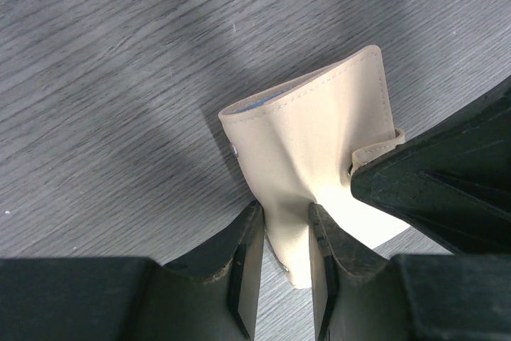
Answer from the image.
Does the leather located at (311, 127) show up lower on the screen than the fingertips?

no

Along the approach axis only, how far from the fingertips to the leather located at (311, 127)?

1.2 cm

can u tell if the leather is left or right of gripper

right

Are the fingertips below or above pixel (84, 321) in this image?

above

